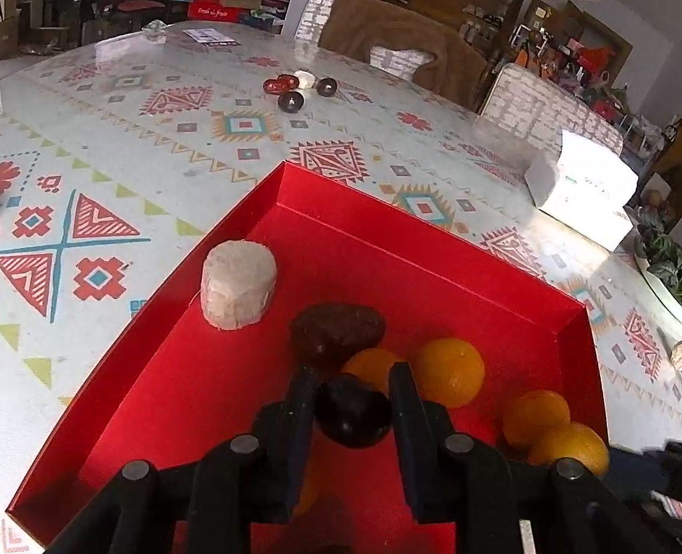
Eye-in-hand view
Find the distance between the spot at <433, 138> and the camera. 16.8 inches
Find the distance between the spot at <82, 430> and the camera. 4.0 inches
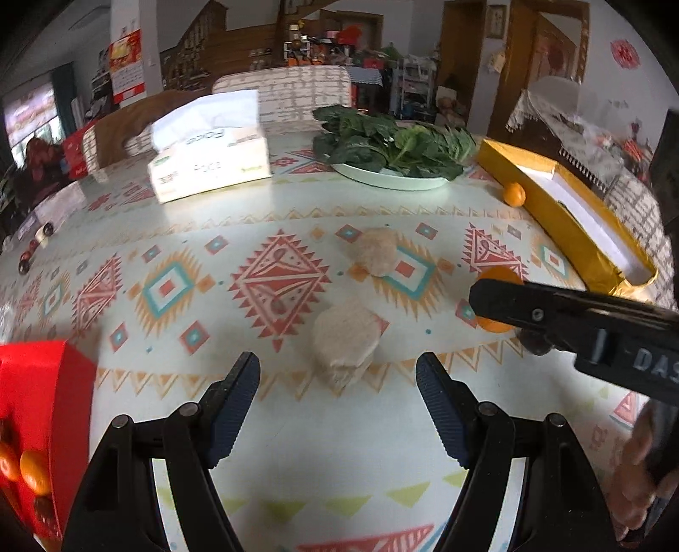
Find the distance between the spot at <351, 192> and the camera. 10.2 inches
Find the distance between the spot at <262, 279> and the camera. 7.0 inches
